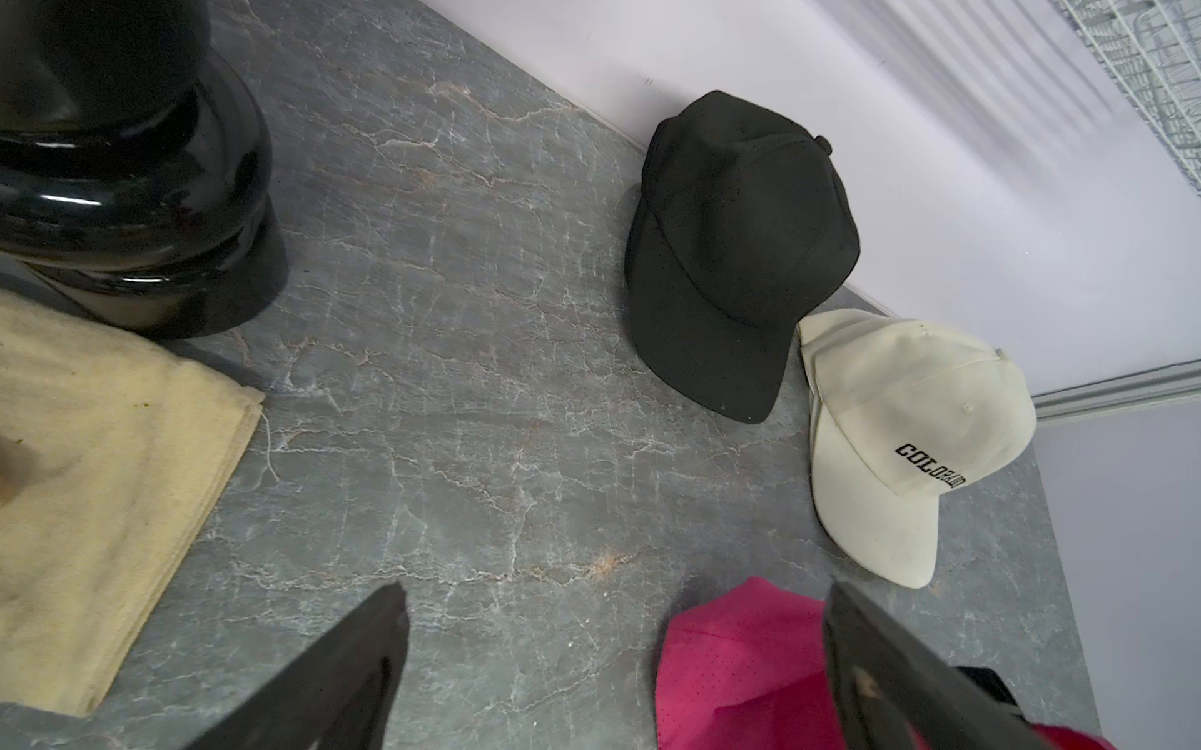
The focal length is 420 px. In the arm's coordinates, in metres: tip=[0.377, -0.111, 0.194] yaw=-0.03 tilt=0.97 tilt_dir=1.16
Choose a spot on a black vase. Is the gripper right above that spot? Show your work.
Black vase: at (135, 142)
Where the gripper would land: (455, 580)
Offset right in the picture: about -0.141 m
Offset up in the picture: about 0.131 m
Picture right, in the arm's axes = (cos(yaw), sin(yaw)) = (cos(-0.03), sin(-0.03)) = (1.000, -0.030)
Picture up, in the arm's axes = (-sin(yaw), cos(yaw)) = (0.030, 1.000)
Move = offset right * picture right + offset up * picture up = -0.141 * (1.000, -0.030) + 0.131 * (0.030, 1.000) = (-0.137, 0.135) m
Target = tip + move = (0.377, -0.111) + (-0.137, 0.135) = (0.240, 0.024) m
Length of the move = sqrt((-0.137)^2 + 0.135^2) = 0.192 m
Lined up (within 0.02 m)? 0.192 >= 0.02, so no
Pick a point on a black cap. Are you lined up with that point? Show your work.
Black cap: at (744, 238)
Where the gripper would land: (455, 580)
Offset right in the picture: about 0.155 m
Offset up in the picture: about 0.210 m
Picture right, in the arm's axes = (cos(yaw), sin(yaw)) = (cos(-0.03), sin(-0.03)) = (1.000, -0.030)
Picture up, in the arm's axes = (-sin(yaw), cos(yaw)) = (0.030, 1.000)
Move = offset right * picture right + offset up * picture up = 0.155 * (1.000, -0.030) + 0.210 * (0.030, 1.000) = (0.161, 0.205) m
Target = tip + move = (0.377, -0.111) + (0.161, 0.205) = (0.538, 0.094) m
Length of the move = sqrt(0.161^2 + 0.205^2) = 0.261 m
Lined up (within 0.02 m)? 0.261 >= 0.02, so no
